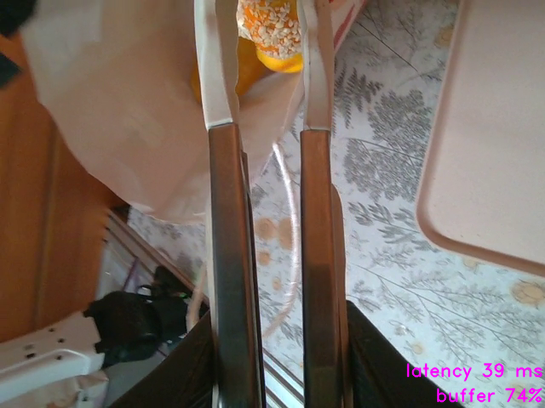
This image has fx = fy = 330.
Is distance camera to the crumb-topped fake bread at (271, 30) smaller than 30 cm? Yes.
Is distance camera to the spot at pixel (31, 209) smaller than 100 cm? Yes.
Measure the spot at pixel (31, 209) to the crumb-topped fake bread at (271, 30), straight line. 64.0 cm.
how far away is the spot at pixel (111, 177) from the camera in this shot 23.8 cm.
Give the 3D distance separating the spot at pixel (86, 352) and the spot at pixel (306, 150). 41.4 cm.
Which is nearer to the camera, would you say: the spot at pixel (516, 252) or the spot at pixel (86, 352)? The spot at pixel (516, 252).
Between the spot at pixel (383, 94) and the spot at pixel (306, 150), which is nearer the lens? The spot at pixel (306, 150).
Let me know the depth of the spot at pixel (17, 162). 54.9 cm.
